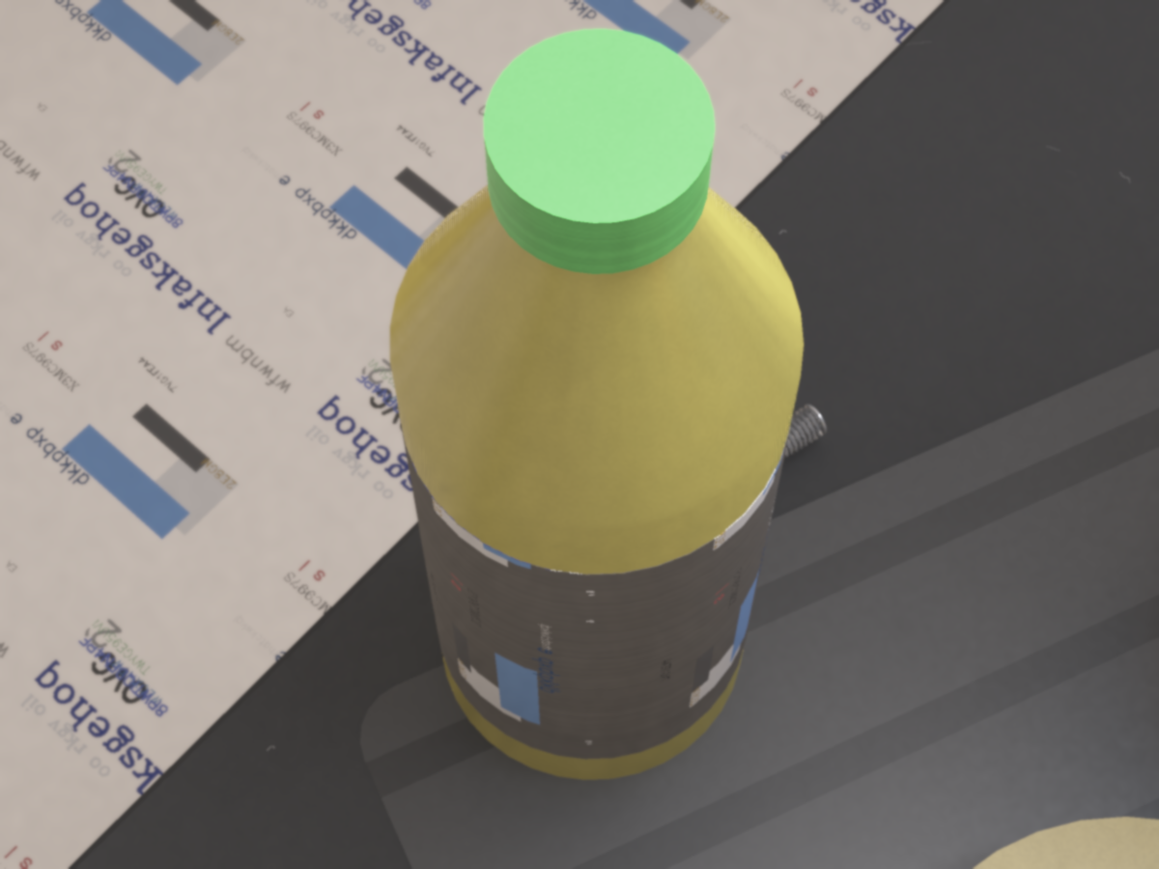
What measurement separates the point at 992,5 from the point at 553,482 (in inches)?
10.25

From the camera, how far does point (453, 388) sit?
12.06 inches

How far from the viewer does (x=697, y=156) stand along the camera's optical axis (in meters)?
0.27

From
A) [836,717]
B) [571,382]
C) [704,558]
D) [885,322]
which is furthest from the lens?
[885,322]

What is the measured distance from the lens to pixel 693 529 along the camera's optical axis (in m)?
0.32

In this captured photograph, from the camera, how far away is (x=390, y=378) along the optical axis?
1.43 metres

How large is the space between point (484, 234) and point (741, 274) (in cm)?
3.8

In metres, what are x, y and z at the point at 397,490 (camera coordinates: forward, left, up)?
(1.394, 0.121, -0.037)

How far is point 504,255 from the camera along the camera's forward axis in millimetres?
289

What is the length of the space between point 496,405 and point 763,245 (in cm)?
5.2

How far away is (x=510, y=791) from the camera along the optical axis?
0.43 metres

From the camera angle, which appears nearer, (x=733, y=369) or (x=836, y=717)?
(x=733, y=369)

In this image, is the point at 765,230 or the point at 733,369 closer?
the point at 733,369

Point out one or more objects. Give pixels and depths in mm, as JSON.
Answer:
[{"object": "bottle", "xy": [595, 412], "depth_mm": 297}]

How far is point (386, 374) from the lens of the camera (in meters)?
1.43

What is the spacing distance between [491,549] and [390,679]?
0.12 m

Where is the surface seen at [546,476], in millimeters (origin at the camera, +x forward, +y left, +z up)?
(305, 5, -6)

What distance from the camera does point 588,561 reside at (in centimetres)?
32.2
